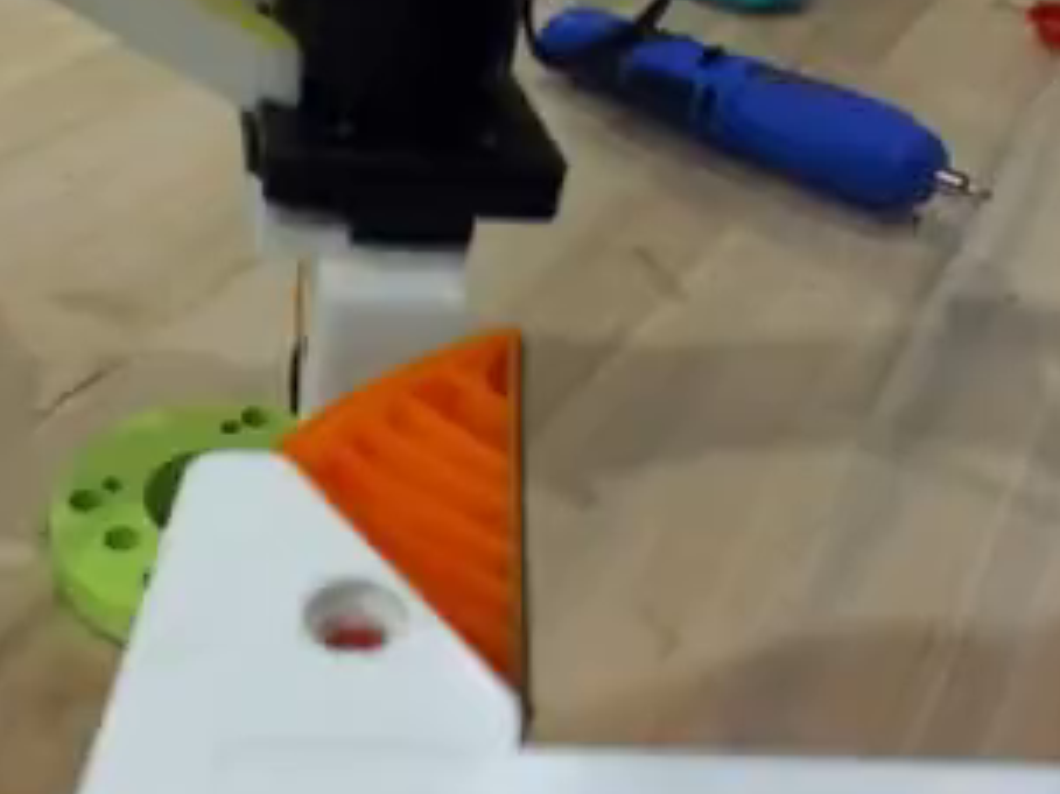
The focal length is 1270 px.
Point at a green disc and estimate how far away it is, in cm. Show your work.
Location: (120, 487)
Edge pixels: (63, 596), (211, 406)
Apparent span = √((211 − 63)² + (596 − 406)²) = 241 px
Real span ≈ 7.3 cm
Depth = focal length × real span ÷ apparent span = 1270 × 7.3 ÷ 241 = 38.5 cm
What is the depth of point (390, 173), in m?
0.272
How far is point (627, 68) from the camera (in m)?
0.612
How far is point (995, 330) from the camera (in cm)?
50.8
